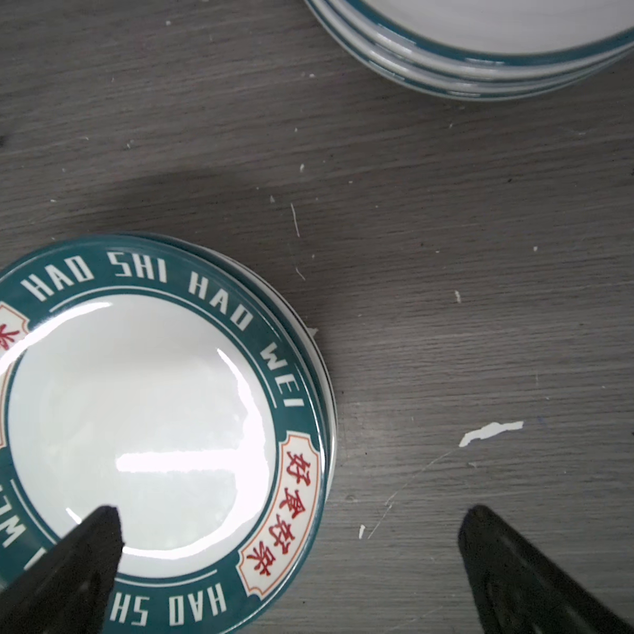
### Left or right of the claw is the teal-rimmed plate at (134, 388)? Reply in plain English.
Compared with the jaws, the teal-rimmed plate at (134, 388) is off to the left.

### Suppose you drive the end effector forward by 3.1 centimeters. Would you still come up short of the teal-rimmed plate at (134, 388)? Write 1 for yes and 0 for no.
1

